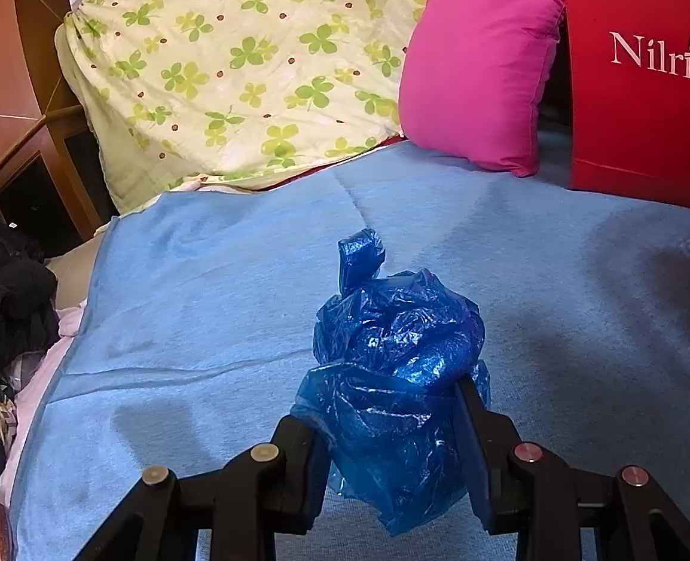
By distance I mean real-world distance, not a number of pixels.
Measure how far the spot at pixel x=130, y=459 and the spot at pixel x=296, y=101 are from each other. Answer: 864 millimeters
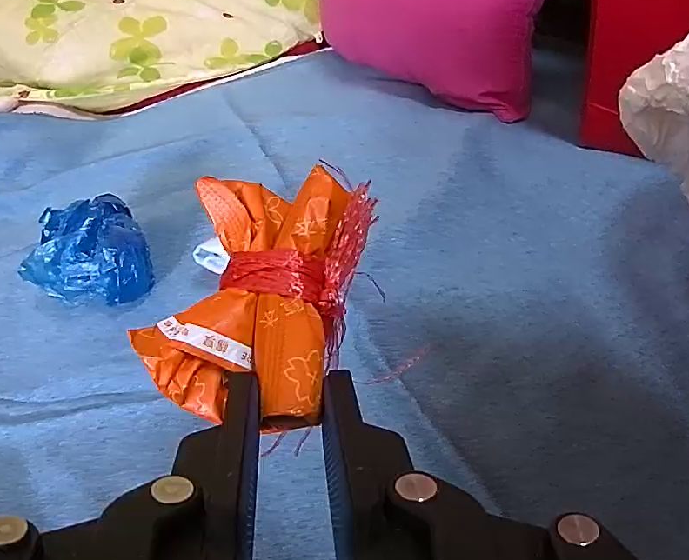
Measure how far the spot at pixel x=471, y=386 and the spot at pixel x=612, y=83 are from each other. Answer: 265 millimeters
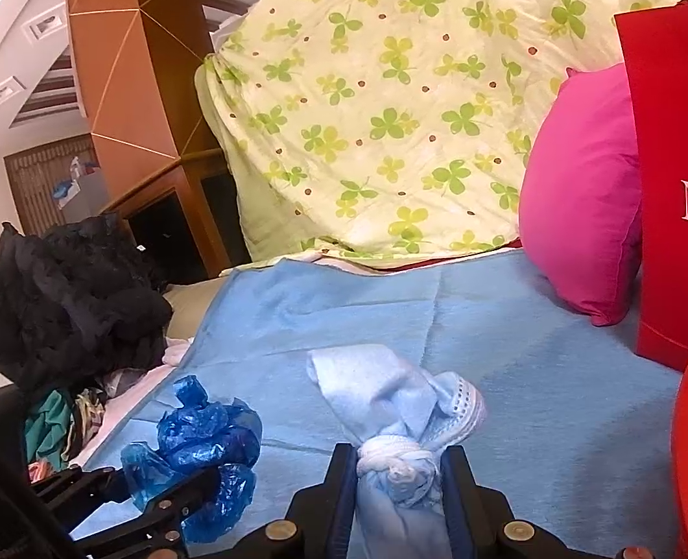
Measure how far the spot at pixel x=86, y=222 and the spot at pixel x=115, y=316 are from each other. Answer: 595 millimeters
